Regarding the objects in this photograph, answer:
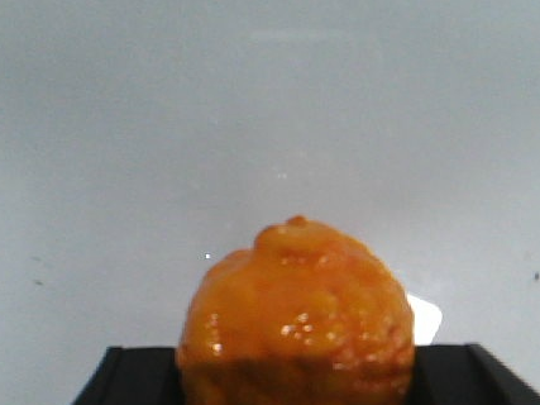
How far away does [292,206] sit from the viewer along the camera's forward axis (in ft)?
0.53

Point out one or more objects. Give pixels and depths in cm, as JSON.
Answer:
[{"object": "corn", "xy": [296, 380], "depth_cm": 9.9}]

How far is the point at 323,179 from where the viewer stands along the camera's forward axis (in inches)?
6.25

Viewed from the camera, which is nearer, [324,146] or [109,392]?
[109,392]

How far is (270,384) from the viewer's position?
0.325 ft

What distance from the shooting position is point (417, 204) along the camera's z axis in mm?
159

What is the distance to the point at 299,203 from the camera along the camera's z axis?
161 millimetres

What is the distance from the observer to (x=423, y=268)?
16.3 centimetres

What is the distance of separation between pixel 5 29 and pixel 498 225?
13.2cm

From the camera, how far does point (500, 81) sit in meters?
0.15

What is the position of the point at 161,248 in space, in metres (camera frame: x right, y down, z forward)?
(-0.029, 0.012, 0.167)

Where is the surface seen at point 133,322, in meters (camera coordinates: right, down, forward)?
(-0.038, 0.033, 0.173)

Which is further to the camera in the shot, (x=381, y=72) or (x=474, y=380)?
(x=381, y=72)

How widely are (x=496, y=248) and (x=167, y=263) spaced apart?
87 mm

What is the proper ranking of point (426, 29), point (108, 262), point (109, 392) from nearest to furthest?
1. point (109, 392)
2. point (426, 29)
3. point (108, 262)

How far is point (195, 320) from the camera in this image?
10.5 cm

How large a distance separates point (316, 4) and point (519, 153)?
2.41 inches
